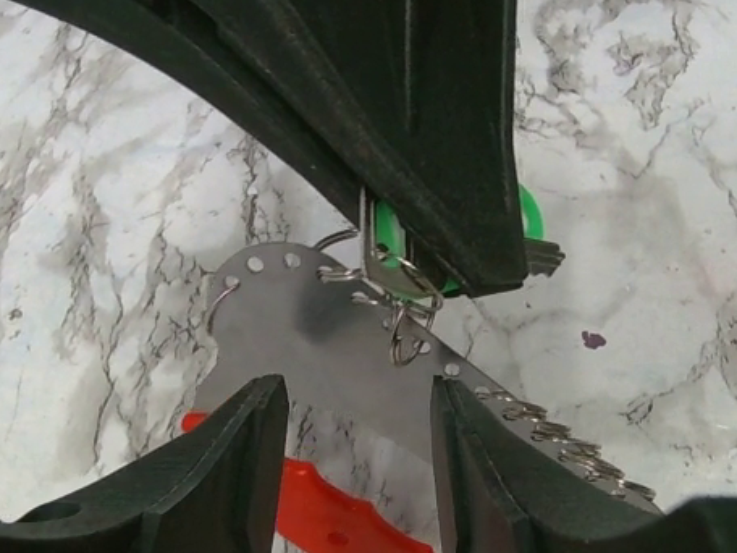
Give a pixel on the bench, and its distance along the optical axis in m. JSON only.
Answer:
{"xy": [703, 113], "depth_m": 0.306}

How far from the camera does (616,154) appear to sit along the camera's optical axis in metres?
0.302

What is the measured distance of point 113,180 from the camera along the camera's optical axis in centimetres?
36.4

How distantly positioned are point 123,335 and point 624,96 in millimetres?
274

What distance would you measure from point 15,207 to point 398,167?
327mm

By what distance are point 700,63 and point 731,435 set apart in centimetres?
20.2

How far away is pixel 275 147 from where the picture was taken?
5.18 inches

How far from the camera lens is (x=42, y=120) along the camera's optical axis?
0.412m

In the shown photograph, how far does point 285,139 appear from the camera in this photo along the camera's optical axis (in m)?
0.127

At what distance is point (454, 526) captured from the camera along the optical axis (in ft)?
0.369

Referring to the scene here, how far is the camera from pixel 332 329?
0.523ft

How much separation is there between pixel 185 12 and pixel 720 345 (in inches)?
8.66

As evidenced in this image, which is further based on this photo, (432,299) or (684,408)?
(684,408)

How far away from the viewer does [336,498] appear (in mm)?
183

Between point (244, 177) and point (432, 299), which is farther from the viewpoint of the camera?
point (244, 177)

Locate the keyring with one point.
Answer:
(396, 350)

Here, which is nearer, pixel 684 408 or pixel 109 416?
pixel 684 408

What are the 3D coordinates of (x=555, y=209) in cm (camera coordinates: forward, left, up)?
(29.1, -8.6, 3.1)

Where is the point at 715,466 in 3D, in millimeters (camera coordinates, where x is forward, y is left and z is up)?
(214, -122, -67)
